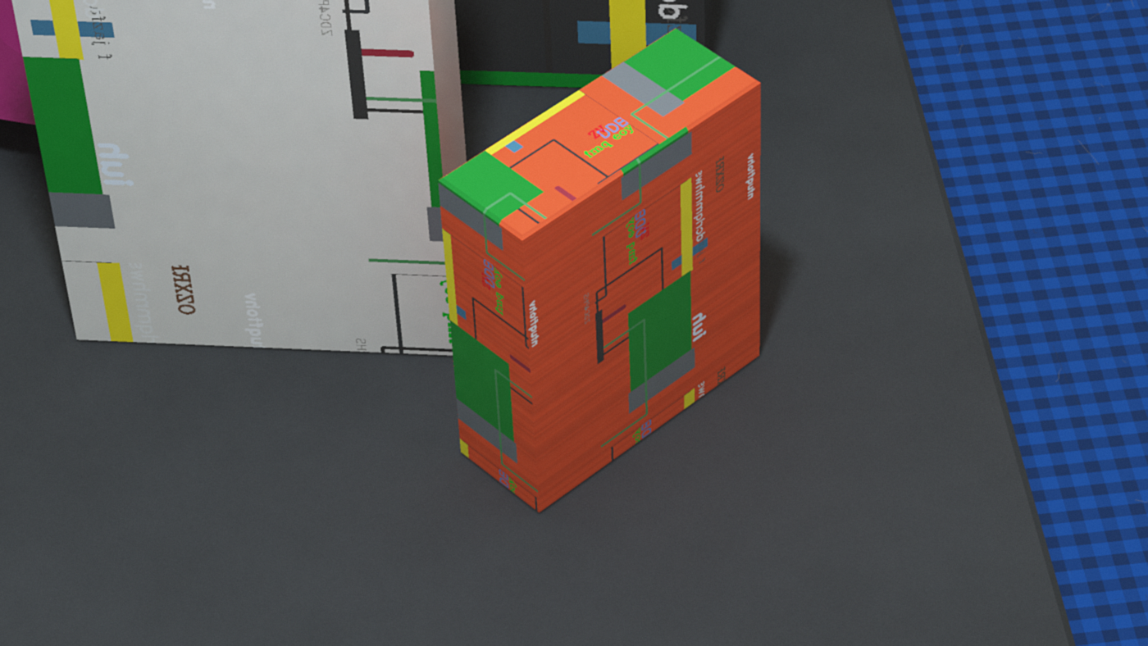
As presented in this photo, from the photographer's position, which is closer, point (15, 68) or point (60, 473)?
point (60, 473)

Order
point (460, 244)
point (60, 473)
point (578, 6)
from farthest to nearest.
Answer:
point (578, 6)
point (60, 473)
point (460, 244)

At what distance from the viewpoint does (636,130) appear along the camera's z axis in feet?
2.561

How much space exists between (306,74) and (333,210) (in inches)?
1.68

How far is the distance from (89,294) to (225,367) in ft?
0.124

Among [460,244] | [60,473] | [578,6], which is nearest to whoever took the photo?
[460,244]

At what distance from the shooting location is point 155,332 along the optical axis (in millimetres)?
862

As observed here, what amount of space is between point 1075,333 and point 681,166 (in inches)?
44.23

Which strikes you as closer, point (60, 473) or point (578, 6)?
point (60, 473)

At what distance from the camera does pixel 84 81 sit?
80.5 cm

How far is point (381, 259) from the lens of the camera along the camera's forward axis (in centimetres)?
83.7

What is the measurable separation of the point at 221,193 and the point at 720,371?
0.129 meters

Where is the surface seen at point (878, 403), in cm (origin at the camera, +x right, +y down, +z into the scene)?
(7.4, 2.0, 84.2)

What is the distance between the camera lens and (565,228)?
0.767 meters

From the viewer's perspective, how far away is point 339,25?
0.786m

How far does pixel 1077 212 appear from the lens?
6.396ft

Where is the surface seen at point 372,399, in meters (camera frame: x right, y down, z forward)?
(-0.049, 0.019, 0.849)

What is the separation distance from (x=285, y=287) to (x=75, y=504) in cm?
7.4

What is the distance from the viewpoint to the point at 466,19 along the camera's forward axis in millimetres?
915

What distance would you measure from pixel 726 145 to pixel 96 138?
149mm

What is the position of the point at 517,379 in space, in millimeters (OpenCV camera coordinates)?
(-13, 13, 793)

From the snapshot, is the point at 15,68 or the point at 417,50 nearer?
the point at 417,50

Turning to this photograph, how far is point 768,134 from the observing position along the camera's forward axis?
0.913 m
